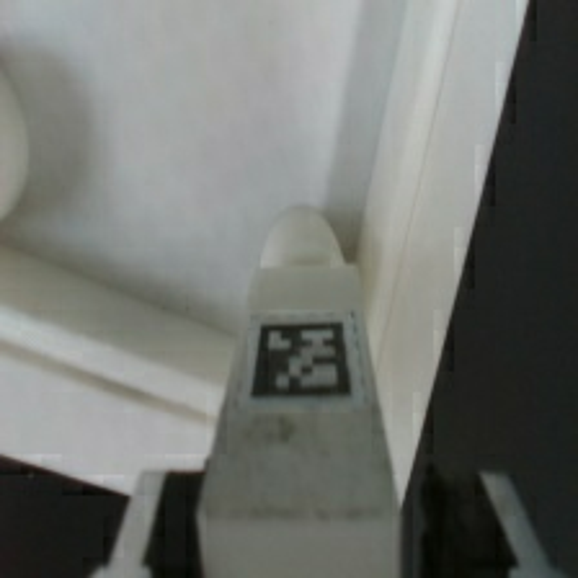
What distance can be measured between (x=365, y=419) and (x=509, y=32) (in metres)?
0.088

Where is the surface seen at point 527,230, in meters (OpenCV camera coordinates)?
(0.095, -0.012, 0.166)

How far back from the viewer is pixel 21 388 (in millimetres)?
127

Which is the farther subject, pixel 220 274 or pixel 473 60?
pixel 220 274

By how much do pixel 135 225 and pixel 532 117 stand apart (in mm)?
150

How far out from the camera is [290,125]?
0.476ft

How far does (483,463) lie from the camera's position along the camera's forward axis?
186mm

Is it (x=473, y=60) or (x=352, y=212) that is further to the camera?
(x=352, y=212)

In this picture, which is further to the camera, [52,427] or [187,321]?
[187,321]

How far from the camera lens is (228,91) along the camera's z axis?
141 millimetres

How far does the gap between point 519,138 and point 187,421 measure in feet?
0.450

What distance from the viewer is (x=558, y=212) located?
0.166 meters

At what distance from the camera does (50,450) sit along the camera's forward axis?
0.433 feet

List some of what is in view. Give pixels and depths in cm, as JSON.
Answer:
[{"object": "leg", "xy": [303, 236], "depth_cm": 13.4}]

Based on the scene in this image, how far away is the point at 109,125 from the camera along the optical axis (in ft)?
0.456

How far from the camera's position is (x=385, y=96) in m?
0.146

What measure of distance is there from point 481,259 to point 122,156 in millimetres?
139

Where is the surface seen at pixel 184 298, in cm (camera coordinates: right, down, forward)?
(-4.1, 0.3, 15.3)
